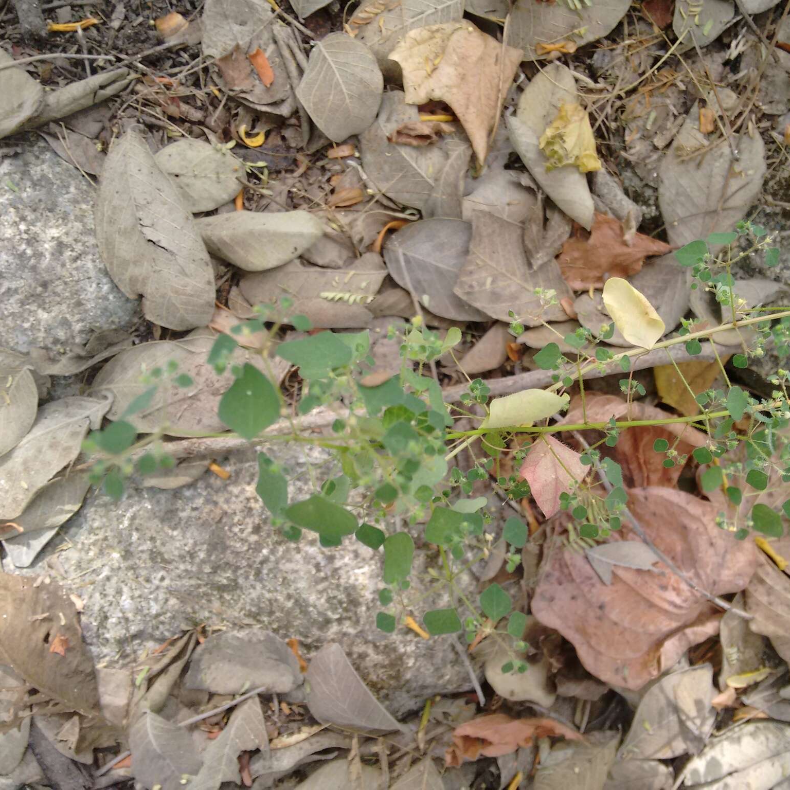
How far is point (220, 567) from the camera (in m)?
0.623
